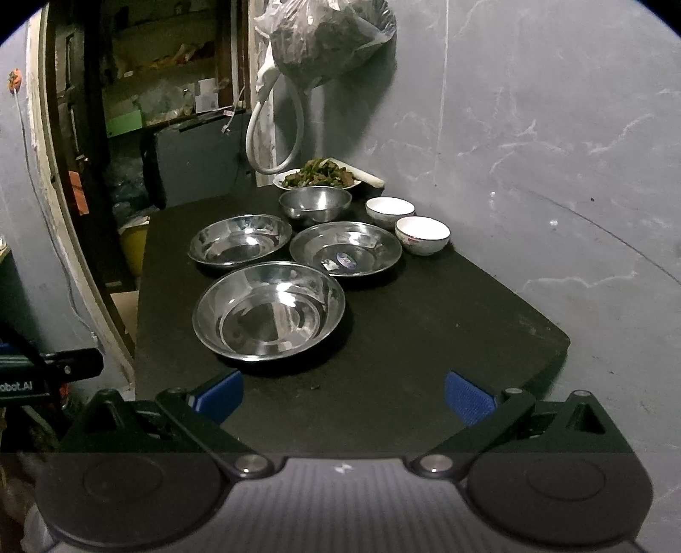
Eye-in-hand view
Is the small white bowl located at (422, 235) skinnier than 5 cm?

no

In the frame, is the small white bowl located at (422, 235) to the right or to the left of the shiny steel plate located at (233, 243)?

right

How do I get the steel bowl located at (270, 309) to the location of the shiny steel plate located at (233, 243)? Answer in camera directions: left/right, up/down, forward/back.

left by 9.7 cm / up by 10.1 cm / forward by 13.5 cm

